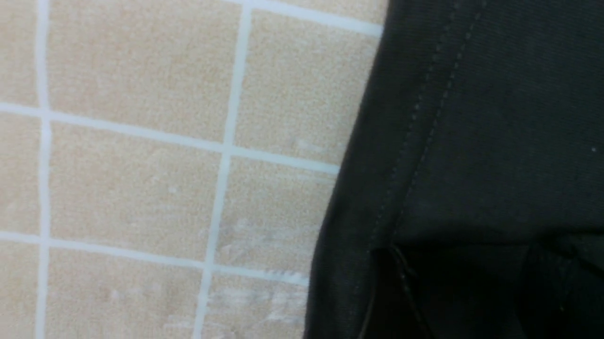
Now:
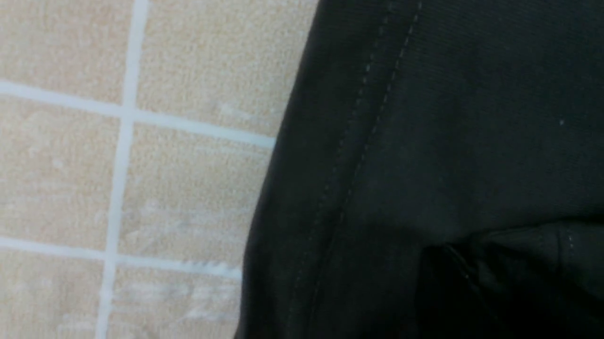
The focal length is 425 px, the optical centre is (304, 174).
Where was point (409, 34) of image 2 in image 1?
[455, 77]
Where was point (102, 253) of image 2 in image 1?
[202, 263]
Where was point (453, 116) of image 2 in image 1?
[497, 144]
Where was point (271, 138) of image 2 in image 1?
[337, 166]
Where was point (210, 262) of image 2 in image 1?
[287, 272]
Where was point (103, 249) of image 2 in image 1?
[202, 260]
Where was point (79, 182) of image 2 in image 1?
[187, 204]
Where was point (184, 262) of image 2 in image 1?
[266, 271]
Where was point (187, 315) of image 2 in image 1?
[267, 318]
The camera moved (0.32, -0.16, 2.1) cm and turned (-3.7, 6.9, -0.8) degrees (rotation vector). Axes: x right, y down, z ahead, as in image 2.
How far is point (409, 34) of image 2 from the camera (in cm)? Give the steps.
Same point in image 1: (455, 77)
Lens distortion: small
Corrected for the turn = (455, 77) rotated by (3.7, -6.9, 0.8) degrees = (403, 53)
Shift in y = 53 - 34 = 19 px
Pixels from centre = 53 - 174 = -121 px
Depth = (focal length * move down - pixels from centre * move ahead) / shift = (425 * (-0.16) - (-121) * 2.1) / 19 = (-68 - (-254.1)) / 19 = 186.1 / 19 = 9.8 cm
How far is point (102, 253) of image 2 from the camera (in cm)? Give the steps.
Same point in image 1: (202, 263)
Lens distortion: small
Corrected for the turn = (202, 263) rotated by (3.7, -6.9, 0.8) degrees = (146, 236)
Shift in x = 146 - 102 = 44 px
Pixels from centre = 146 - 304 = -158 px
Depth = (focal length * move right - pixels from centre * move ahead) / shift = (425 * 0.32 - (-158) * 2.1) / 44 = (136 - (-331.8)) / 44 = 467.8 / 44 = 10.6 cm
